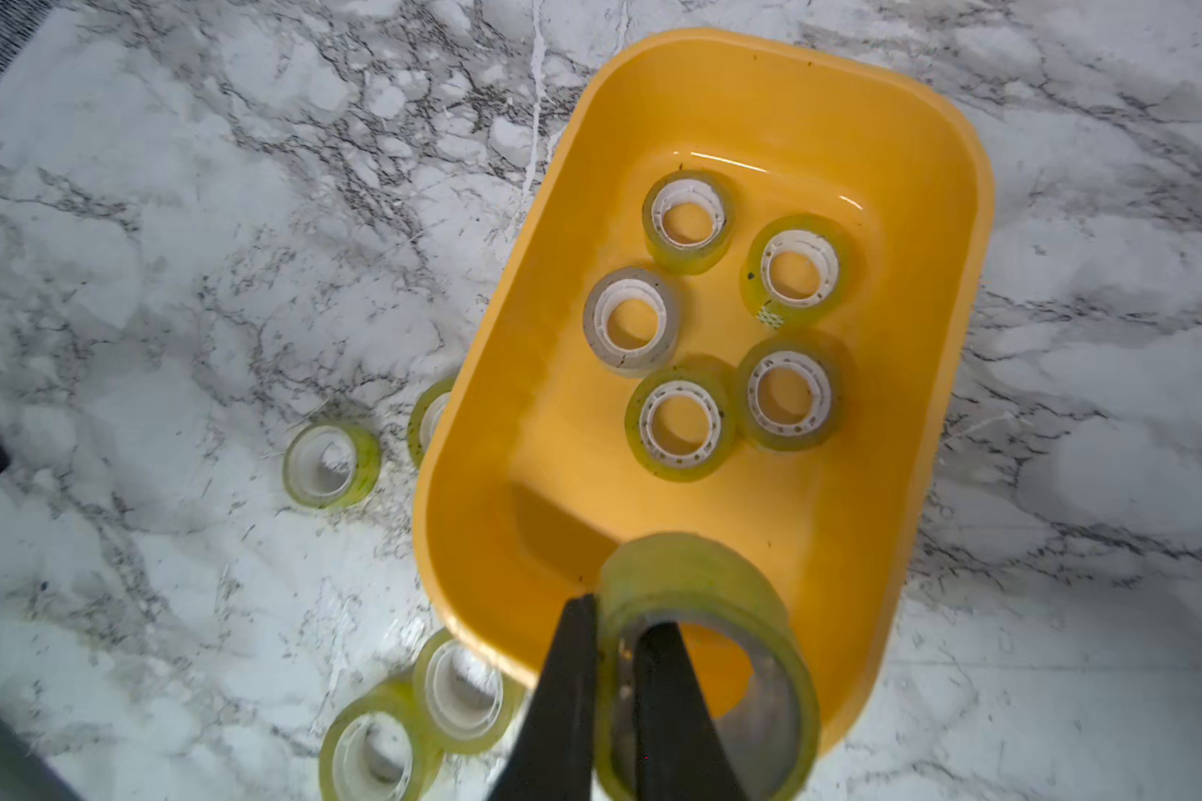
Question: Quick check: width of the roll seen at <629, 285>?
Answer: 46 millimeters

Question: Please estimate how far the yellow box seen at <828, 137> lies from the roll seen at <629, 285>.
Answer: 110 millimeters

Question: So how far away from us is the yellow box seen at <828, 137> in this picture?
Answer: 223 millimeters

